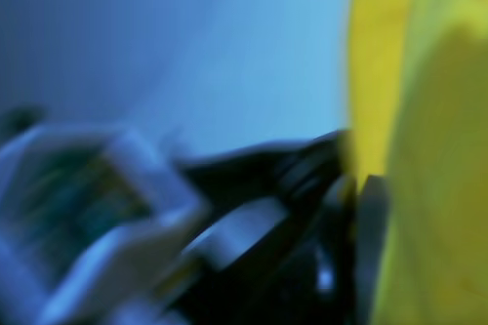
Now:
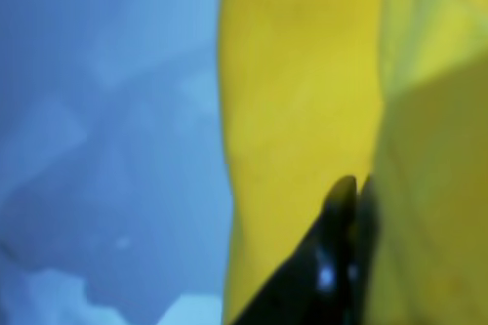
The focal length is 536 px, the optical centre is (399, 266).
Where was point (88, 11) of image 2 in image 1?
[201, 30]
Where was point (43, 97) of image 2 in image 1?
[163, 100]
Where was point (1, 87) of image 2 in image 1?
[129, 92]
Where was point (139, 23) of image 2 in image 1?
[242, 40]
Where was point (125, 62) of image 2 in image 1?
[231, 72]
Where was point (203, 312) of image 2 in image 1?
hidden
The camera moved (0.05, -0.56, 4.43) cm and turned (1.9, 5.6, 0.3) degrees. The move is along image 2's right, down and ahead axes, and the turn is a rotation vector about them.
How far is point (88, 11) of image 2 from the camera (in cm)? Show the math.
In image 1: (201, 30)
Lens distortion: small
Without the rotation = (201, 30) rotated by (-1.9, -5.6, -0.3) degrees = (141, 43)
Parallax in x = 141 - 88 = 53 px
Pixels from centre = 141 - 399 = -258 px
Depth = (focal length * move right - pixels from centre * move ahead) / parallax = (536 * 0.05 - (-258) * 4.43) / 53 = (26.8 - (-1142.94)) / 53 = 1169.74 / 53 = 22.1 cm
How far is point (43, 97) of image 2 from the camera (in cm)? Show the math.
In image 1: (163, 100)
Lens distortion: small
Without the rotation = (163, 100) rotated by (-1.9, -5.6, -0.3) degrees = (99, 113)
Parallax in x = 99 - 43 = 56 px
Pixels from centre = 99 - 399 = -300 px
Depth = (focal length * move right - pixels from centre * move ahead) / parallax = (536 * 0.05 - (-300) * 4.43) / 56 = (26.8 - (-1329)) / 56 = 1355.8 / 56 = 24.2 cm
